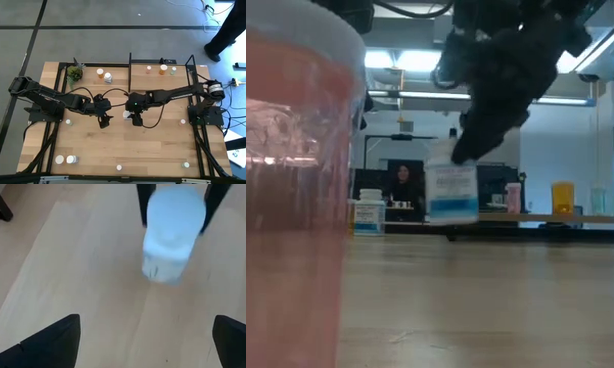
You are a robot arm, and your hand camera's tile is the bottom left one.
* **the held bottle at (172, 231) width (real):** 35 millimeters
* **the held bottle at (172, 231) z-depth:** 158 millimeters
